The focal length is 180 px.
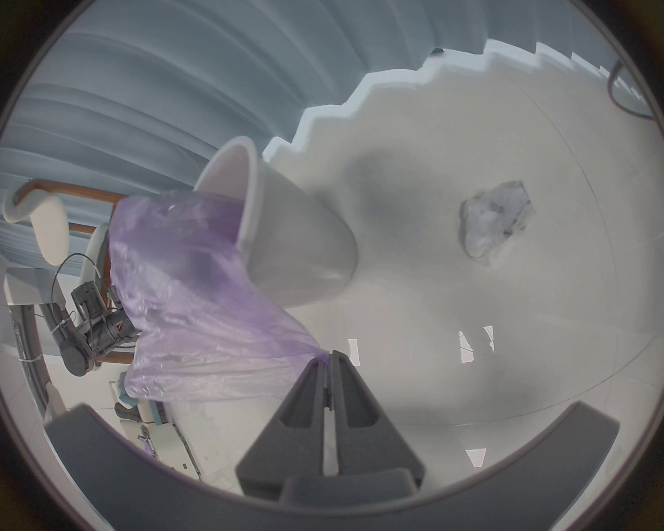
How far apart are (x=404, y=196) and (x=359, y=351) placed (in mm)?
292

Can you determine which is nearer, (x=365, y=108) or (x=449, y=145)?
(x=449, y=145)

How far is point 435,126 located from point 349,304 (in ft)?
1.304

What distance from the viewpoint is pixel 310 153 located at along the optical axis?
1.441 feet

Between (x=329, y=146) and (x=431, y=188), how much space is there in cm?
28.0

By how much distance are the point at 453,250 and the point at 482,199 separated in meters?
0.100

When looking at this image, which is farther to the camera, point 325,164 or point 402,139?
point 325,164

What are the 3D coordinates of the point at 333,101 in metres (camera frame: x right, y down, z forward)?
(0.009, -0.444, 0.379)

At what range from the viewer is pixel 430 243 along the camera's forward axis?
268 millimetres

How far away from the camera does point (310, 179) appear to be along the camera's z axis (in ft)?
1.396

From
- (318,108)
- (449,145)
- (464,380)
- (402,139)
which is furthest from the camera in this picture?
(318,108)

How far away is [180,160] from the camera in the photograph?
47.1 cm

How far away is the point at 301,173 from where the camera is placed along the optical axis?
0.447 m

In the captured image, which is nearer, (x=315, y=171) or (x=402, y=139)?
(x=402, y=139)

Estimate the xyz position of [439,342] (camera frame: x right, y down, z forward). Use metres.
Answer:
(0.169, 0.119, 0.239)

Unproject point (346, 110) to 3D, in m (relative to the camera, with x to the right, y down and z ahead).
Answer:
(0.042, -0.425, 0.394)

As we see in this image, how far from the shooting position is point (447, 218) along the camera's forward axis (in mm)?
256

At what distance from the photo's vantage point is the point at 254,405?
1.455 ft

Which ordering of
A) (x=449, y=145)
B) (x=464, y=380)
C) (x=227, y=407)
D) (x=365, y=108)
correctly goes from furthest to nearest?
(x=227, y=407) → (x=365, y=108) → (x=449, y=145) → (x=464, y=380)

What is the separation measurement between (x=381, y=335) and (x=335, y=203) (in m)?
0.280

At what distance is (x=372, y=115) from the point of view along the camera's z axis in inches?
13.80

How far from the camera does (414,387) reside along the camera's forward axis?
0.806 feet

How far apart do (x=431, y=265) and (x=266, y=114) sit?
51.5 cm
